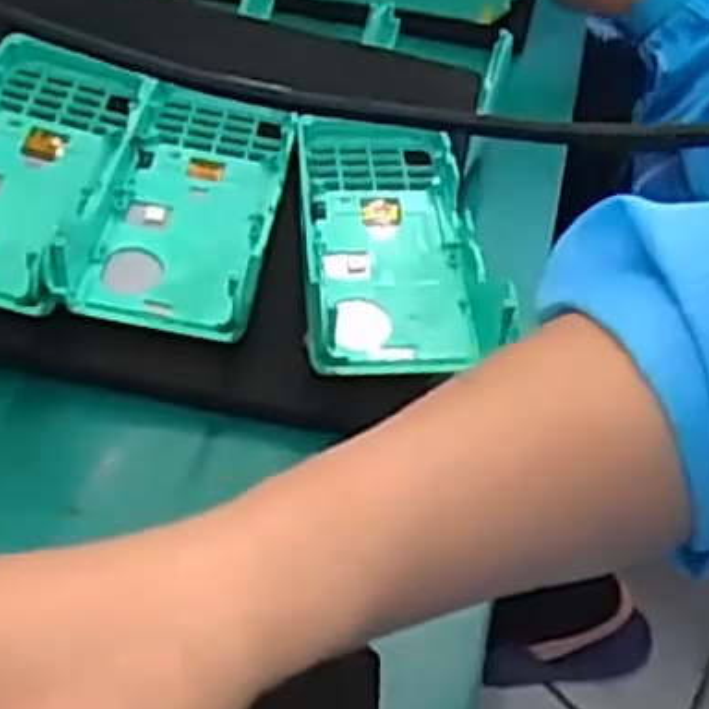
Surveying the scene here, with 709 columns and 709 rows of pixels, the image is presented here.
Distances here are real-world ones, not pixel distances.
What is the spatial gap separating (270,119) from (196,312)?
0.126 meters

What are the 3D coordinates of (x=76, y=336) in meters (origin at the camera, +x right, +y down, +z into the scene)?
(-0.113, -0.008, 0.487)

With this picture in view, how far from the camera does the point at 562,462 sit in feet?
1.048

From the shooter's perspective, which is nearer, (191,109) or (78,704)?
(78,704)

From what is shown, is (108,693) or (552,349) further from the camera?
(552,349)

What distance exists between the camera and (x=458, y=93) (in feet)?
2.141

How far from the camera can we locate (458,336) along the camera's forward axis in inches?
19.69

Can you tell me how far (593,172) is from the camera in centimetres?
80.0

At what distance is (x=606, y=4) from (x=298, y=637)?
0.611m

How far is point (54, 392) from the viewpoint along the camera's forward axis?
0.495m

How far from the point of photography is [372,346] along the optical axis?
1.622ft

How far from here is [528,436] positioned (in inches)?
12.61

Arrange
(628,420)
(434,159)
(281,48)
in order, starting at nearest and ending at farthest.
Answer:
(628,420) < (434,159) < (281,48)

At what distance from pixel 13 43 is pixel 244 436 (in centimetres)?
23.4

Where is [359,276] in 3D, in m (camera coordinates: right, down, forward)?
(0.002, -0.035, 0.518)

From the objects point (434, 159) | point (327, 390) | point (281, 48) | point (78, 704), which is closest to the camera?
point (78, 704)

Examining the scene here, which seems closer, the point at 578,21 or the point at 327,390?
the point at 327,390

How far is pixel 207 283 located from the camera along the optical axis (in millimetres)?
507

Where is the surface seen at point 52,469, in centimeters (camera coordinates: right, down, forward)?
(-11.7, 4.4, 46.8)

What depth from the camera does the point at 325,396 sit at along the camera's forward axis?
1.591 feet

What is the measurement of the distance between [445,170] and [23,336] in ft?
0.695

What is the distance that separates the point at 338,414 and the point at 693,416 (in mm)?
188

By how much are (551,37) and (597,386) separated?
0.508 m
